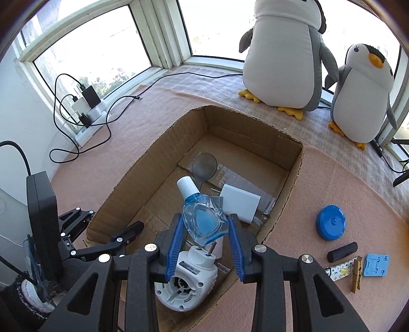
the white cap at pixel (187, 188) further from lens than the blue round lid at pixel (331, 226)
No.
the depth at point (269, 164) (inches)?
8.7in.
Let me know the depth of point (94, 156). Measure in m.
0.316m.
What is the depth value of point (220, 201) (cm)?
17.4cm.
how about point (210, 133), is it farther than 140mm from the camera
Yes.
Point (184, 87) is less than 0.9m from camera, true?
Yes.
